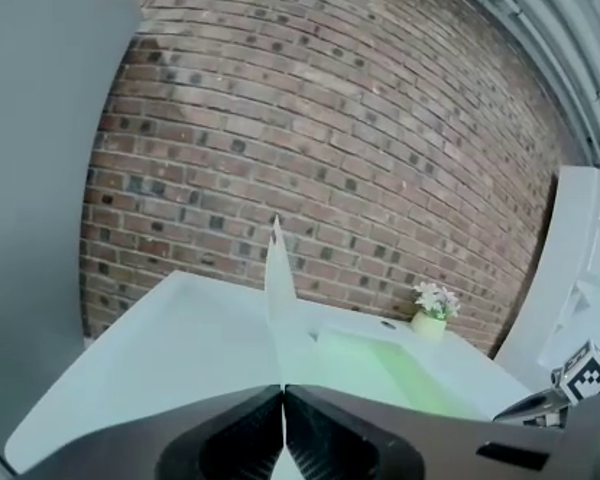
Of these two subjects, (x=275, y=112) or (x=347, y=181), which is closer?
(x=275, y=112)

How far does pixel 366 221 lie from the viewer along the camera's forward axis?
0.72 metres

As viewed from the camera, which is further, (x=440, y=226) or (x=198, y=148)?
(x=440, y=226)

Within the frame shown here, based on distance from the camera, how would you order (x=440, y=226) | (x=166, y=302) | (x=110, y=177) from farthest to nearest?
(x=440, y=226)
(x=110, y=177)
(x=166, y=302)

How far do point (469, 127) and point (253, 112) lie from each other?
0.84 m

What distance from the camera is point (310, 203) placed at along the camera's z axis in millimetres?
676

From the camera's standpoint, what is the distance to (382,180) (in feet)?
2.34

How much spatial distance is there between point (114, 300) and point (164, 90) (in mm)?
691

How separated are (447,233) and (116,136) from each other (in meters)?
1.21

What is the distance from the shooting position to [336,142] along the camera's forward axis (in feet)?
2.18

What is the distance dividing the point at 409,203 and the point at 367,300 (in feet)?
1.25

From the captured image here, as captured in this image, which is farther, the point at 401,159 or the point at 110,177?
the point at 401,159

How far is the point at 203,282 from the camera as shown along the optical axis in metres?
0.58

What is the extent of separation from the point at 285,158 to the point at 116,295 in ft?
2.33

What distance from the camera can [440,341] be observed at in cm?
67.9

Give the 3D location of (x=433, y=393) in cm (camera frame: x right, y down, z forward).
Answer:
(28.8, 31.1, 35.1)

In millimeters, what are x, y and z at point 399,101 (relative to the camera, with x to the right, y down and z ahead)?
(344, -486, 685)

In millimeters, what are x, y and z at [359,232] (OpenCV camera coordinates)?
(197, -29, 723)

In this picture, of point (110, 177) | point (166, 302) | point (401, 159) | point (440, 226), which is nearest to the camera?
point (166, 302)

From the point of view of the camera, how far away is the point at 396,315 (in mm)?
813

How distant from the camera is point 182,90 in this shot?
0.55 meters

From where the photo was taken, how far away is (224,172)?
612 millimetres

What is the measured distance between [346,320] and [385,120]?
2.184ft
